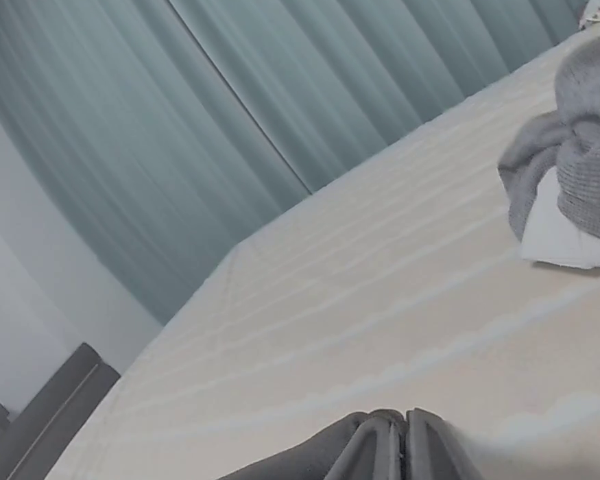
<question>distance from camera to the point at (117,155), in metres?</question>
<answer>1.914 m</answer>
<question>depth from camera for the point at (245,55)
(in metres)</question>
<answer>1.417 m</answer>
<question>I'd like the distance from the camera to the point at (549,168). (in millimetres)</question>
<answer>236 mm</answer>
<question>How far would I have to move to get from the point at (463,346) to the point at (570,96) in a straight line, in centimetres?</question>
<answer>19.9 cm</answer>
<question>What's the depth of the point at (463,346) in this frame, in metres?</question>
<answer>0.223 m</answer>
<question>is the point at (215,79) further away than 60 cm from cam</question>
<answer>Yes</answer>
